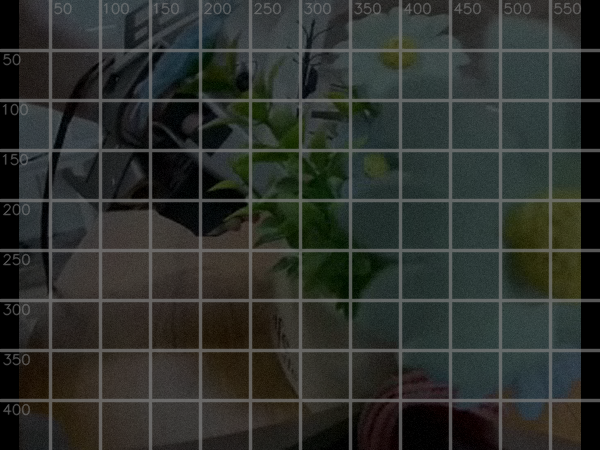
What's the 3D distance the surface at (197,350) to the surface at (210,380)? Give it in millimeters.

28

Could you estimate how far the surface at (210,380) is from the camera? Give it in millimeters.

144

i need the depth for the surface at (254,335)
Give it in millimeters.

176

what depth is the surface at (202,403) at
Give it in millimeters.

128

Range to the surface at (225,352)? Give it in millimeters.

164

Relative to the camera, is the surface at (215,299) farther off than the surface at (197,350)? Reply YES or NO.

YES

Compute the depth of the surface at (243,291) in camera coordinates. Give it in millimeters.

224

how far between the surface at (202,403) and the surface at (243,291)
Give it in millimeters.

105

